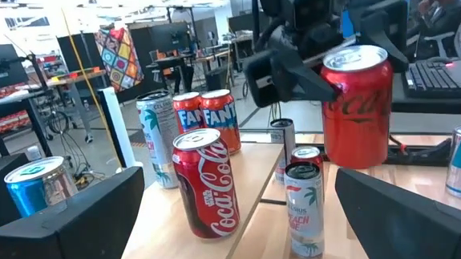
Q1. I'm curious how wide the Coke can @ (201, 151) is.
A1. Approximately 60 millimeters.

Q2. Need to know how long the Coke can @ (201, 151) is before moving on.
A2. Approximately 126 millimeters.

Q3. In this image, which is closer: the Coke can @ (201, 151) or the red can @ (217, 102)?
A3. The Coke can.

